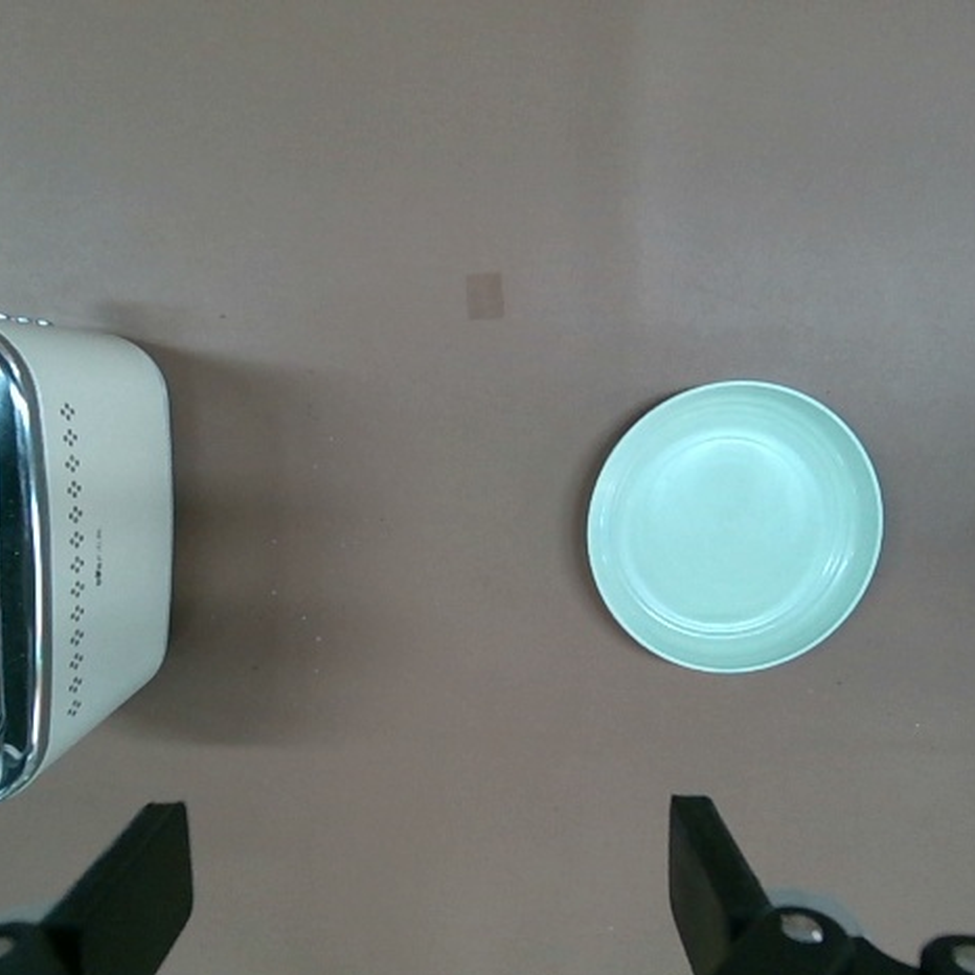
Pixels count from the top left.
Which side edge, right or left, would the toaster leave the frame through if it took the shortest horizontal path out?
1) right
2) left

2

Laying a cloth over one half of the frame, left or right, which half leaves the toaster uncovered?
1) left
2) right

2

